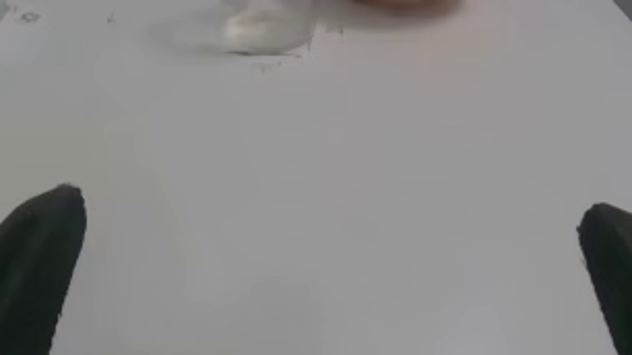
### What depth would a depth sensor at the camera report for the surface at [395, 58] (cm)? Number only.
48.1

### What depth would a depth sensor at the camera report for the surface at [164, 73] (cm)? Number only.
45.2

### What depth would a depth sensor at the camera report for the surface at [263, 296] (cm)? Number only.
29.6

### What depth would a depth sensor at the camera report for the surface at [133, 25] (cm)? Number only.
50.8

